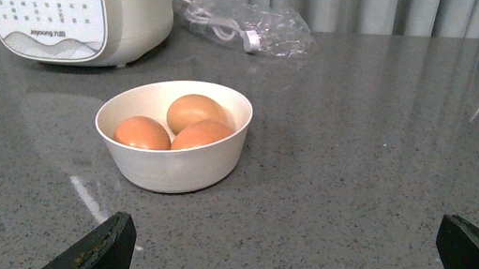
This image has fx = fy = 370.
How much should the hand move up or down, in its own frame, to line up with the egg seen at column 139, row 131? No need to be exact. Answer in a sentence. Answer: The TCP, moving up or down in the gripper frame to center on the egg seen at column 139, row 131, needs to go 6 cm down.
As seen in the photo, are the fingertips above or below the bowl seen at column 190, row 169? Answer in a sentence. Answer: The fingertips appear below the bowl seen at column 190, row 169 in the photo.
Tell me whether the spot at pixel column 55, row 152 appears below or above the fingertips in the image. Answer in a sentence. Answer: The spot at pixel column 55, row 152 appears above the fingertips in the image.
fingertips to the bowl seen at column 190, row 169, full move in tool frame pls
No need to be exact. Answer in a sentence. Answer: Go 5 cm to the left, 7 cm down and 13 cm forward.
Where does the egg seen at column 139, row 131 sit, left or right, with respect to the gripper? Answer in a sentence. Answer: That's left.
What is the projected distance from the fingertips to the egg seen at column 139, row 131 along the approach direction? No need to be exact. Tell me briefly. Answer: 16 cm or so.
